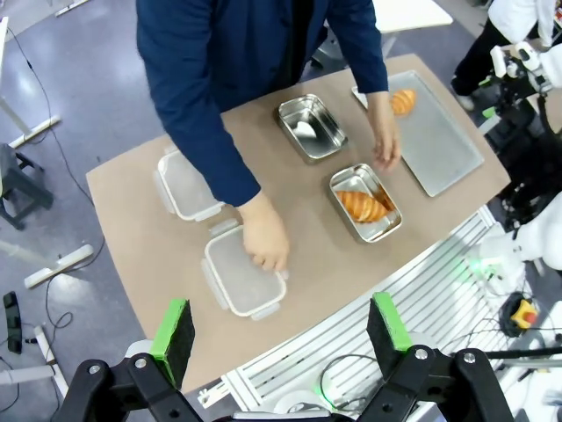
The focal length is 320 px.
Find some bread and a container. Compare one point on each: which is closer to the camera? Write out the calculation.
Bread: pixel (363, 208), depth ≈ 74.4 cm
Container: pixel (311, 127), depth ≈ 85.4 cm
Compare the depths: 74.4 < 85.4
Closer to the camera: bread
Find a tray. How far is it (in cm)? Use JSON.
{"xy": [440, 153], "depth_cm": 89.0}
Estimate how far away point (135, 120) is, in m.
1.818
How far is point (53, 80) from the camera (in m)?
1.866
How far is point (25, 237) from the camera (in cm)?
147.4
